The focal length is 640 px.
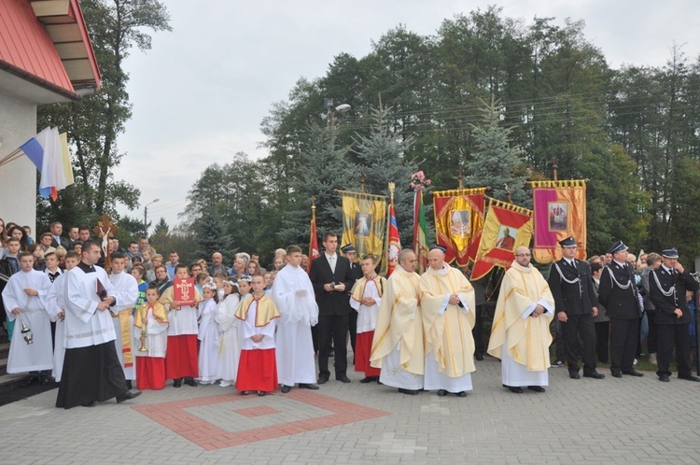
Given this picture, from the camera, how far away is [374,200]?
49.6 feet

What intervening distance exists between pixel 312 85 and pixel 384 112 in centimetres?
3092

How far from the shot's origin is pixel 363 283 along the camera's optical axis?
10.2 meters

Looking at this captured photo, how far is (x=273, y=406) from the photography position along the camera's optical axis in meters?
8.12

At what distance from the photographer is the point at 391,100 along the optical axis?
135 feet

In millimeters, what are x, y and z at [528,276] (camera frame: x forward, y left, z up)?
(9328, -2600, -645)

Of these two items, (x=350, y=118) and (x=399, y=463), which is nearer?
(x=399, y=463)

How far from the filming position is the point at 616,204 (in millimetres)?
37500

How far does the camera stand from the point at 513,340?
901 centimetres

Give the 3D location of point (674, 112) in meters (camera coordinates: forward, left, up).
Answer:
(42.50, -21.50, 7.95)

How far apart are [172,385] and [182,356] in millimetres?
521

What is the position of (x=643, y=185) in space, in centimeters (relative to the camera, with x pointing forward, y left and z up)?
(4400, -2014, 323)

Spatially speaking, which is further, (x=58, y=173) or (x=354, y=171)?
(x=354, y=171)

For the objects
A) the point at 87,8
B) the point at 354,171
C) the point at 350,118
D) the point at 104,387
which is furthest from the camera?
the point at 350,118

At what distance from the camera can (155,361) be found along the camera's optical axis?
9430 millimetres

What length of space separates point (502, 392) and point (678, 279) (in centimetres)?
354

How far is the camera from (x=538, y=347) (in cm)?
895

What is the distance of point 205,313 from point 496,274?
19.1 ft

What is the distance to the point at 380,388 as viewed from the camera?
9305mm

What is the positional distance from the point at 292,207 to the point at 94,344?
20.7 metres

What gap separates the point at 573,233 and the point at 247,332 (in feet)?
23.0

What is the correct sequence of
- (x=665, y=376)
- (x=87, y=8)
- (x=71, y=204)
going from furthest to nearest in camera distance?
(x=87, y=8)
(x=71, y=204)
(x=665, y=376)
